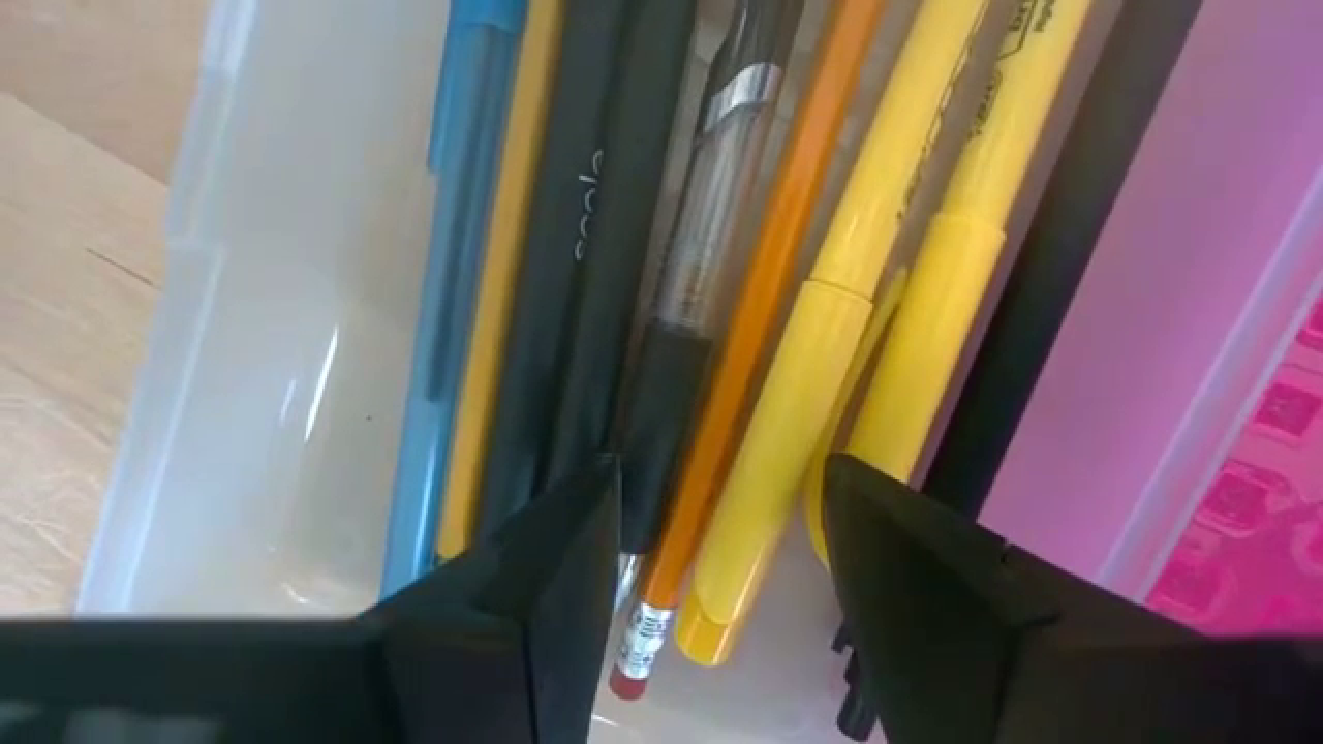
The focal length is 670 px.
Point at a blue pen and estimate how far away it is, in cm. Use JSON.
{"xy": [476, 114], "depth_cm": 10.4}
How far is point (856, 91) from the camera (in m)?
0.10
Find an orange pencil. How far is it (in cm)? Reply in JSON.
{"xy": [848, 40], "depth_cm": 9.8}
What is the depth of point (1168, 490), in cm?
12.0
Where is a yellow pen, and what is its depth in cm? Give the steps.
Location: (834, 302)
Edges: (793, 312), (858, 338)
Size in pixels = sqrt((858 - 793)**2 + (338 - 312)**2) = 70 px
True size ~ 1.0 cm
Depth = focal length * true size / size in pixels = 670 * 1.0 / 70 = 9.6 cm
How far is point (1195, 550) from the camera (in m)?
0.12
